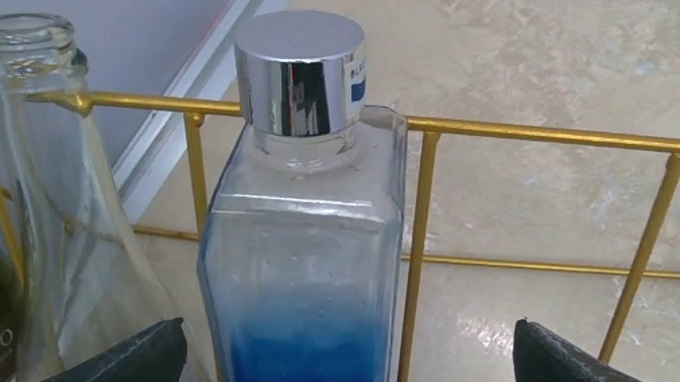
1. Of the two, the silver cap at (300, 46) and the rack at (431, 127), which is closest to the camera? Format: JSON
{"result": "silver cap"}
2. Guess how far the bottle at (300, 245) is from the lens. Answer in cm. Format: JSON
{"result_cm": 16}
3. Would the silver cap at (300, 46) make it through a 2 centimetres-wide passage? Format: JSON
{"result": false}
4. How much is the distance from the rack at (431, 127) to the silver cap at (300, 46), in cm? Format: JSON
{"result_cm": 7}
